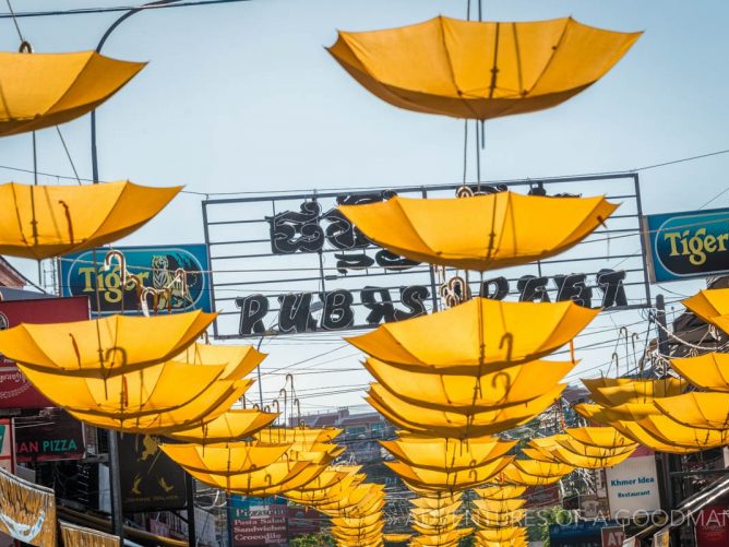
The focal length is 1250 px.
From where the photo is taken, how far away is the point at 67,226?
8.56 m

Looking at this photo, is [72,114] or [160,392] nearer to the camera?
[72,114]

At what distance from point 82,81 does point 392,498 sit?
115 ft

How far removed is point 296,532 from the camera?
5441 cm

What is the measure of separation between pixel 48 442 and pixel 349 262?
9.45 metres

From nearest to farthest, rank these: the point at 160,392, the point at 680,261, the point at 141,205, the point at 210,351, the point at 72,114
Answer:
the point at 72,114 → the point at 141,205 → the point at 160,392 → the point at 210,351 → the point at 680,261

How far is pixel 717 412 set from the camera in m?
14.5

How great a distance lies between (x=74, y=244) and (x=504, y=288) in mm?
18390

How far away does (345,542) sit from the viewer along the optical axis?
32.9 m

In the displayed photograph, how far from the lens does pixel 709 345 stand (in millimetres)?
29305

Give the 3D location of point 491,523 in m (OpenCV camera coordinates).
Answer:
(3.33, 6.54, 32.72)

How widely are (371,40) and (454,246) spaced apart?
168 centimetres

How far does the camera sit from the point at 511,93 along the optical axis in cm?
773

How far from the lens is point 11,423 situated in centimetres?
1389

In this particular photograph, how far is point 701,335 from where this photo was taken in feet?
101

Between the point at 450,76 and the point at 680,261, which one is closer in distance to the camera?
the point at 450,76

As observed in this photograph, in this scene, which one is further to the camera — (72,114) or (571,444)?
(571,444)

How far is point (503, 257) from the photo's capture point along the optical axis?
866cm

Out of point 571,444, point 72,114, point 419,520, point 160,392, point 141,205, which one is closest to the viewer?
point 72,114

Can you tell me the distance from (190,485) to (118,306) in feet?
18.9

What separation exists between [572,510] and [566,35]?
35.1 meters

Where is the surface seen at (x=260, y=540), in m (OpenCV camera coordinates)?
(-3.39, 8.71, 40.69)

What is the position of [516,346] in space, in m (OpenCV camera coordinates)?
(1.16, 0.56, 9.51)
